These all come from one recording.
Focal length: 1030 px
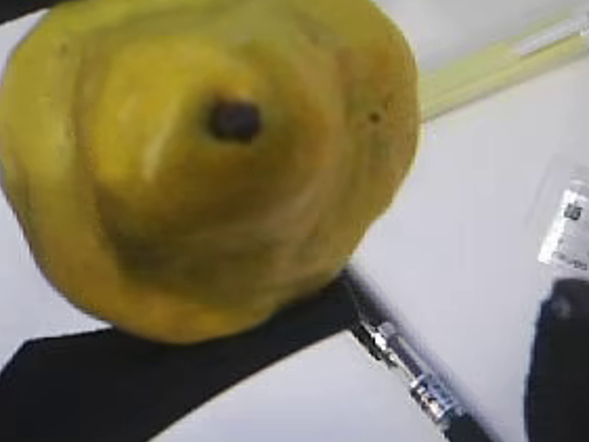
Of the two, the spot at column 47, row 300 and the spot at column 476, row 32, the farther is the spot at column 47, row 300.
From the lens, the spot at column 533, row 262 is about 37 centimeters away.
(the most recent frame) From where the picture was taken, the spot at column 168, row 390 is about 17 centimeters away.
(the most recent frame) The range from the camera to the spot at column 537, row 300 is 37 centimeters.
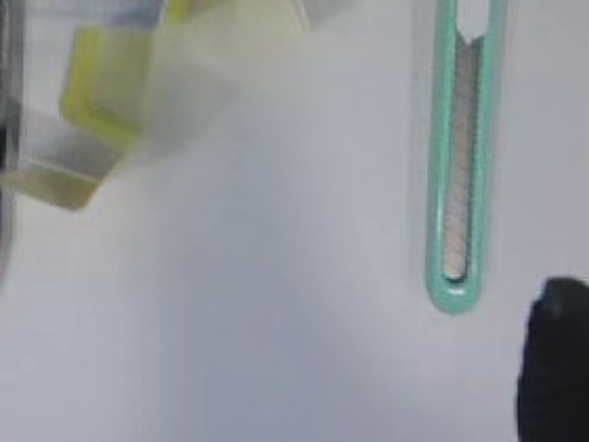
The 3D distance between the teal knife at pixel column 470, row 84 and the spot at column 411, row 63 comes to 2 centimeters.
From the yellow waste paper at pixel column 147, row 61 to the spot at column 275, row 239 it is 7 centimeters.
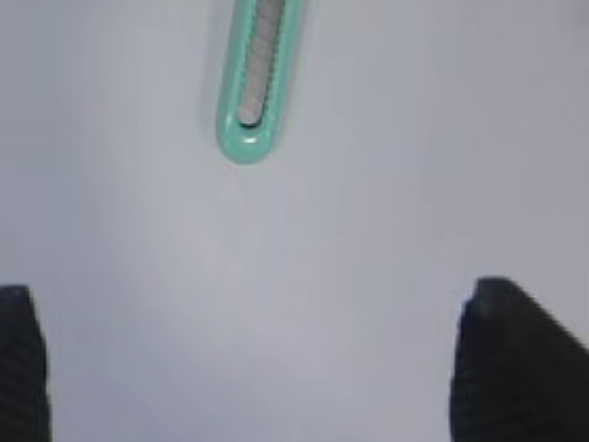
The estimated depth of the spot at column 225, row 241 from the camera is 28 centimeters.
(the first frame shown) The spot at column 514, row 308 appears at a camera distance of 37 centimeters.
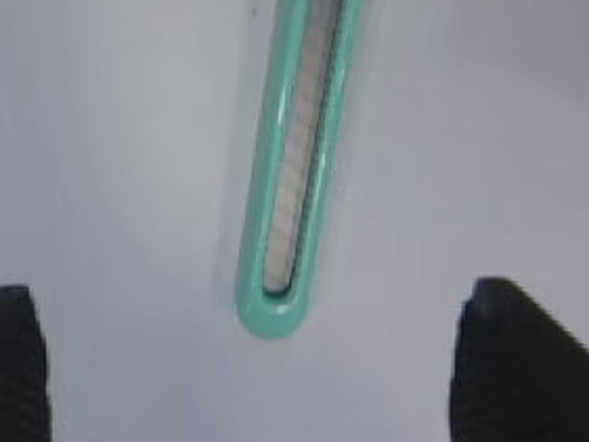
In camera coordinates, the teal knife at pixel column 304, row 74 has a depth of 21 centimeters.
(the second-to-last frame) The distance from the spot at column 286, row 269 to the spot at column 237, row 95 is 5 centimeters.
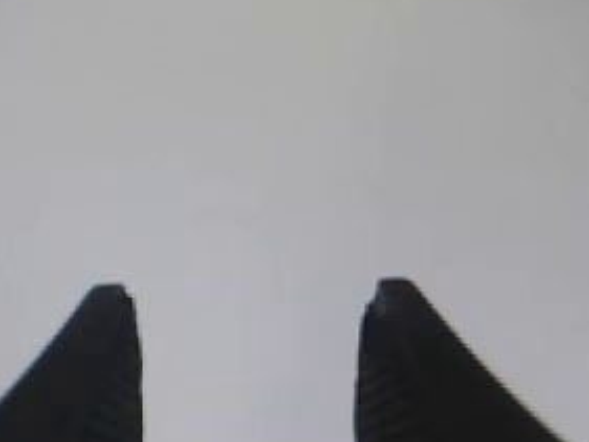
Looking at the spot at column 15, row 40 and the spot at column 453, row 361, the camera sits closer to the spot at column 453, row 361.
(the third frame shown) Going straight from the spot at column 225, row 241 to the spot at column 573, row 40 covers 11 centimeters.
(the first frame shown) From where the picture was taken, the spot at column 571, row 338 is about 11 centimeters away.
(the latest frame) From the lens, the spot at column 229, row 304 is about 33 centimeters away.
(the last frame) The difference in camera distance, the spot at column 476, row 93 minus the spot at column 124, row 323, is 23 centimeters.
